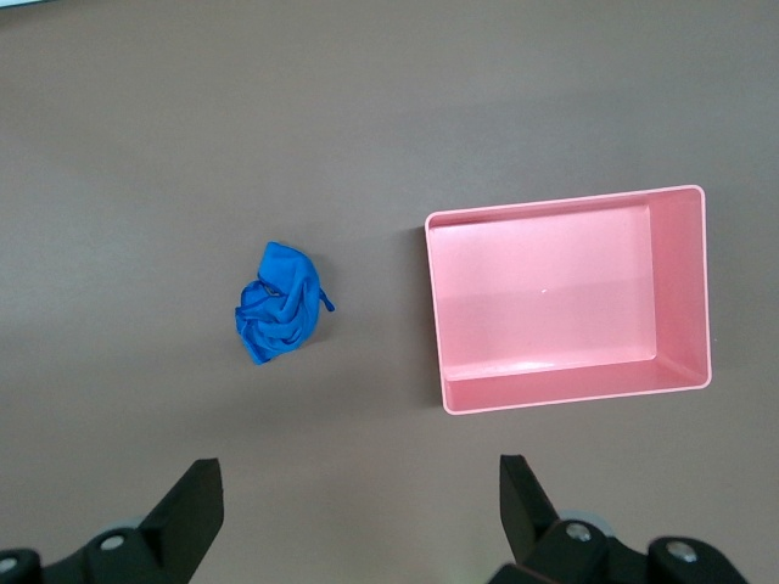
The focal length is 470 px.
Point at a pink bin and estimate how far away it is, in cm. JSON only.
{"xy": [569, 298], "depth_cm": 63.8}
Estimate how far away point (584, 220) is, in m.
0.63
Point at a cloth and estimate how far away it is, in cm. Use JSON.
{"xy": [276, 315], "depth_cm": 59.8}
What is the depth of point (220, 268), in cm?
64.3
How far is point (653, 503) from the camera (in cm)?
67.2
